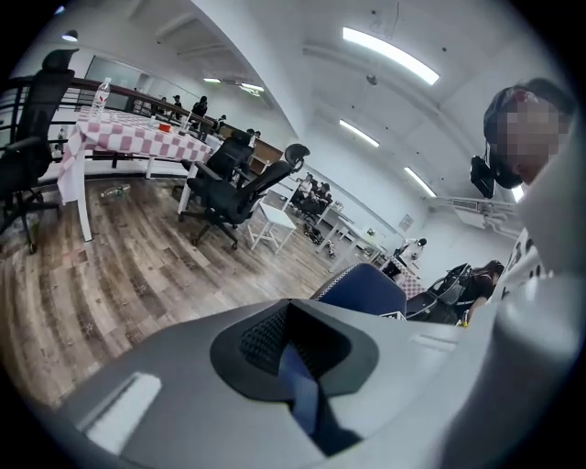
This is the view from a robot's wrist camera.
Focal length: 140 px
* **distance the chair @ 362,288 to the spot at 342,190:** 4.94m.
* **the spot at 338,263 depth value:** 2.07m.
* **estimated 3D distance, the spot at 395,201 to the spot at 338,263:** 4.11m.
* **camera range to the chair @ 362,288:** 0.41m.
